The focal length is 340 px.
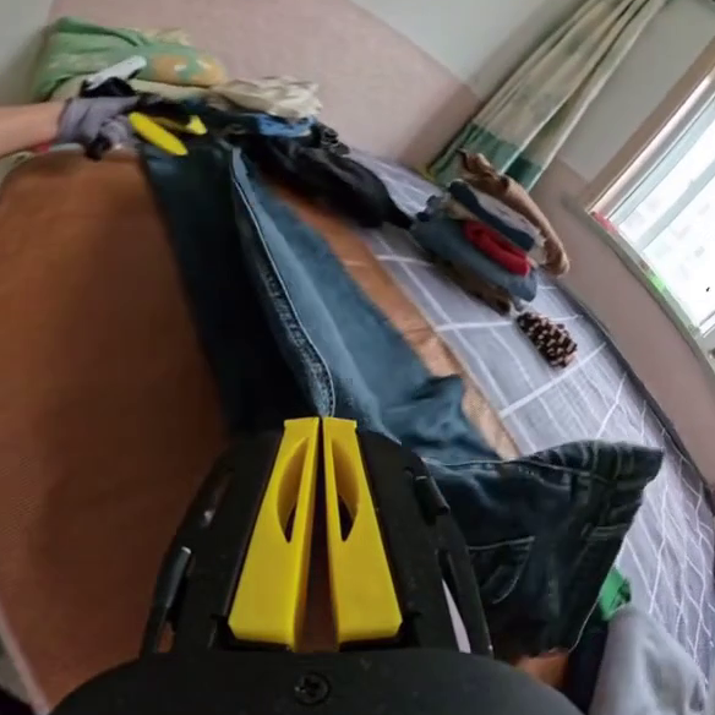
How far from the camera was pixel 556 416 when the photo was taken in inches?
45.15

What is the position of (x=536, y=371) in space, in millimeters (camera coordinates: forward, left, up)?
(1285, -714, -32)

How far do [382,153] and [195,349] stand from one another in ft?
9.22

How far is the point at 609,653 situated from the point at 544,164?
319.3cm

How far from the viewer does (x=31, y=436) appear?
24.2cm

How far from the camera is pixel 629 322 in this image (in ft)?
7.85

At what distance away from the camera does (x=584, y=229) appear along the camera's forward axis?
2468 mm

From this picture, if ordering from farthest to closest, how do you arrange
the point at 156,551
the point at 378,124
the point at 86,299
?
the point at 378,124
the point at 86,299
the point at 156,551

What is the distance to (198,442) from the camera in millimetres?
337

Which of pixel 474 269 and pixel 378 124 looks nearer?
pixel 474 269

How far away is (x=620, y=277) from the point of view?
2.38 m

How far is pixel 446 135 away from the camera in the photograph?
105.21 inches

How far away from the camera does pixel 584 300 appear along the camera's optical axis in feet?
8.47

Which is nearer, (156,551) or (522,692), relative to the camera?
(522,692)

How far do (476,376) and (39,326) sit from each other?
101.0cm

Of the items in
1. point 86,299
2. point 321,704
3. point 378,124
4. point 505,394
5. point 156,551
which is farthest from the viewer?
point 378,124

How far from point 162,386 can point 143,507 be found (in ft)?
0.46

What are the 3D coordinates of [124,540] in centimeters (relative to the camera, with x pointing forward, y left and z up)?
(23.8, 21.4, -15.7)

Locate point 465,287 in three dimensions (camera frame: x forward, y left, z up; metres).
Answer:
(1.353, -0.429, 0.289)

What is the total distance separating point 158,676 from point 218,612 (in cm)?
1.8

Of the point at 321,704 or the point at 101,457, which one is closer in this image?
the point at 321,704

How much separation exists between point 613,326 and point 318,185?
265.9 cm

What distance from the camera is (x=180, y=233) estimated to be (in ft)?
1.65
